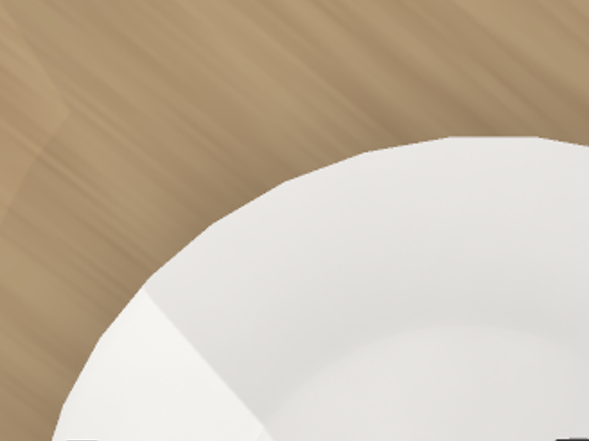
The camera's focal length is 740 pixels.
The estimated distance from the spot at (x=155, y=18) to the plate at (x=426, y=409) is 0.11 meters.
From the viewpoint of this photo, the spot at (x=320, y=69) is 0.17 meters away.
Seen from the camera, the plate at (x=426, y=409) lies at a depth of 0.17 meters.
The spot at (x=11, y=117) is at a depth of 0.17 meters.
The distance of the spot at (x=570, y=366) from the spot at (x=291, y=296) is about 0.07 meters.
